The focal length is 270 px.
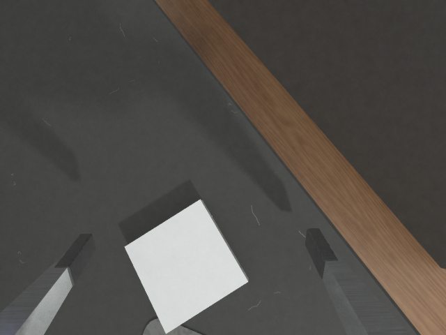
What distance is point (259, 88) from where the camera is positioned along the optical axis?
1031 mm

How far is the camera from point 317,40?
667 millimetres

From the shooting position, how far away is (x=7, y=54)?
200 millimetres

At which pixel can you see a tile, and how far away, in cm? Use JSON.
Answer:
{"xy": [185, 265], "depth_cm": 14.4}

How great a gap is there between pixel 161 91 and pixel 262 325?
0.503 feet

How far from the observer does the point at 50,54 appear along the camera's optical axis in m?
0.195

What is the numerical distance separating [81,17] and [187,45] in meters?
0.089

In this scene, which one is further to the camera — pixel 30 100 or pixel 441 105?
pixel 441 105

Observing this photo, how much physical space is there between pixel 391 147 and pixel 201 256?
69.6 cm

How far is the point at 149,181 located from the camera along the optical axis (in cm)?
16.5

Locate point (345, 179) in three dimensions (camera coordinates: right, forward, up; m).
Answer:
(0.425, 0.921, -0.040)

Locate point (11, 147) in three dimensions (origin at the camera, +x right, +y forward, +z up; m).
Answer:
(-0.146, 0.183, 0.014)

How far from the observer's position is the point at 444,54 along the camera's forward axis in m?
0.415

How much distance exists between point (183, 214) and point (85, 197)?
0.224 ft

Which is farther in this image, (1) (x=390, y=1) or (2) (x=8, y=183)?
(1) (x=390, y=1)

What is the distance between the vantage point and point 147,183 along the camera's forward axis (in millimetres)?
165

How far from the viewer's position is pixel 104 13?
0.198 m

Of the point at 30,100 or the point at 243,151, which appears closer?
the point at 243,151
